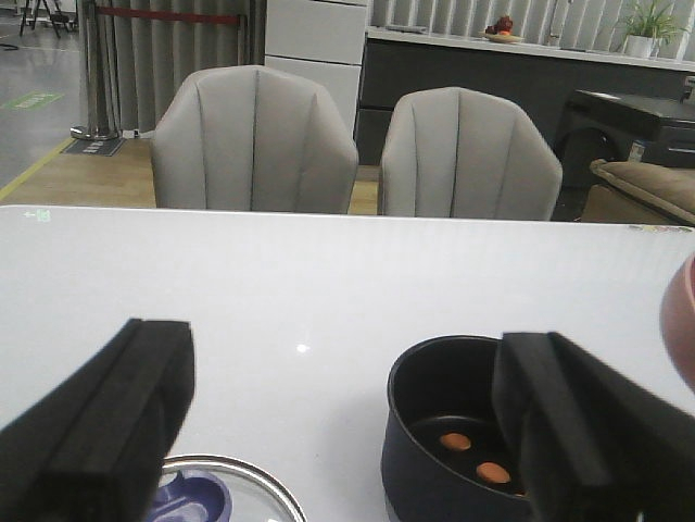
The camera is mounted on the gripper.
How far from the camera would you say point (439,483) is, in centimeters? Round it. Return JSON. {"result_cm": 33}
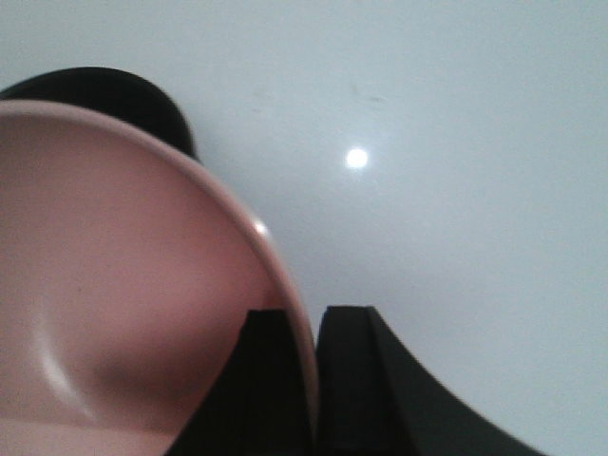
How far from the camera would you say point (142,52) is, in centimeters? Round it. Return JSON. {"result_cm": 41}
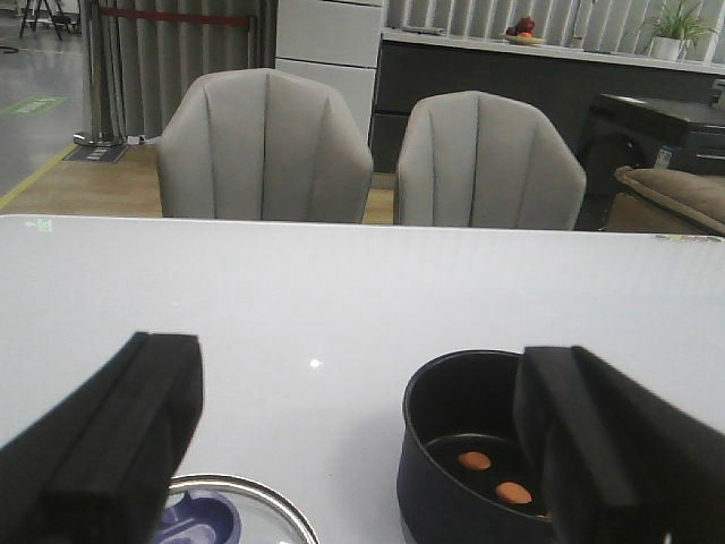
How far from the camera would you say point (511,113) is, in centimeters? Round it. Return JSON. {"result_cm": 138}
